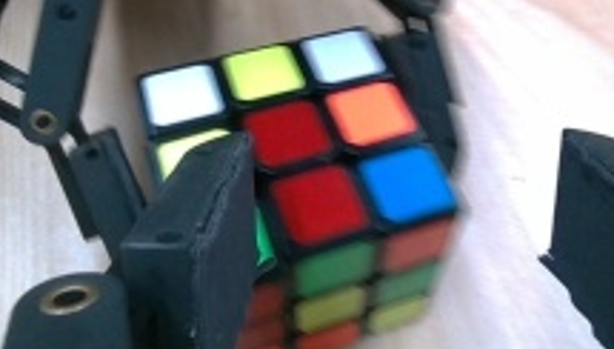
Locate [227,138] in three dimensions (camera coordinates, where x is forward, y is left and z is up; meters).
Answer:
(0.093, 0.012, 0.005)

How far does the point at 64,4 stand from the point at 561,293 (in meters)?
0.144

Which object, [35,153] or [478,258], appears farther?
[35,153]

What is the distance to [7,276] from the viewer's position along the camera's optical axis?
0.580ft

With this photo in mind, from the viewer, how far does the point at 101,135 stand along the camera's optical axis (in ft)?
0.444

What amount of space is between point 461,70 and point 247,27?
8.0 centimetres

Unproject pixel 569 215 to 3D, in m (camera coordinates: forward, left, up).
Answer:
(0.089, -0.038, -0.006)

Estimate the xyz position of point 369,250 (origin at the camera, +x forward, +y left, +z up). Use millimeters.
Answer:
(122, -13, -15)

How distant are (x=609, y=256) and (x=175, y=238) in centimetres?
5.5

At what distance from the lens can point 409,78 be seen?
0.465 feet

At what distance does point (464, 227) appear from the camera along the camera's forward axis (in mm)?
181

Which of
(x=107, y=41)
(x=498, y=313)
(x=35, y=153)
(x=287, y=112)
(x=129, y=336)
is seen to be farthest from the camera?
(x=107, y=41)

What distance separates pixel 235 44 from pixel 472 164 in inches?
3.73

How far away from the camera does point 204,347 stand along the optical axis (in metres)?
0.071

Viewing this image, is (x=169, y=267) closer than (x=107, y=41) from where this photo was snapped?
Yes

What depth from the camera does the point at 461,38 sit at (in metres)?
0.224

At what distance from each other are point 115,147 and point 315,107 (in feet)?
0.143

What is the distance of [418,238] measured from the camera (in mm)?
125

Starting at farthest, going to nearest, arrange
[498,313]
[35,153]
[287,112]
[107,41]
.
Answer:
1. [107,41]
2. [35,153]
3. [498,313]
4. [287,112]

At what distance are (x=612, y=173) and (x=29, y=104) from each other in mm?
109

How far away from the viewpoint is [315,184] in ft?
0.407

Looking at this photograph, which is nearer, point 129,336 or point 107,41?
point 129,336

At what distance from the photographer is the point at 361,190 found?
0.123 m
